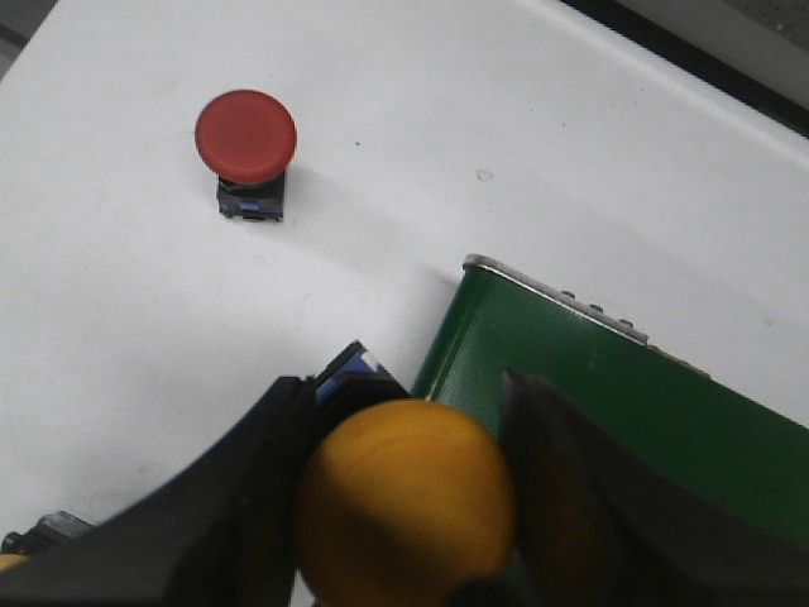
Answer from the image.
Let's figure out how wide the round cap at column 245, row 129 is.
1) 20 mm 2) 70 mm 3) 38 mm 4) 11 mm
3

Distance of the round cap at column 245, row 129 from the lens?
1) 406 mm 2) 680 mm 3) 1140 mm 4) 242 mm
4

